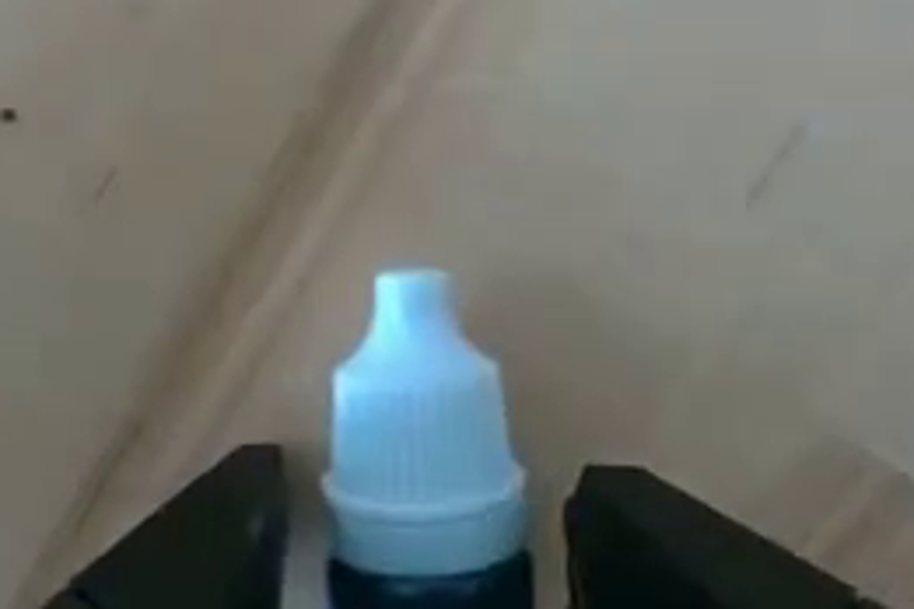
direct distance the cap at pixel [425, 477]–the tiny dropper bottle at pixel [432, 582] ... 0.8 centimeters.
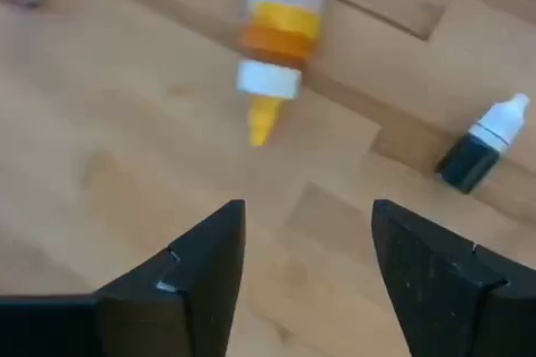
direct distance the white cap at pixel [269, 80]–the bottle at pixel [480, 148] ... 10.0 centimeters.
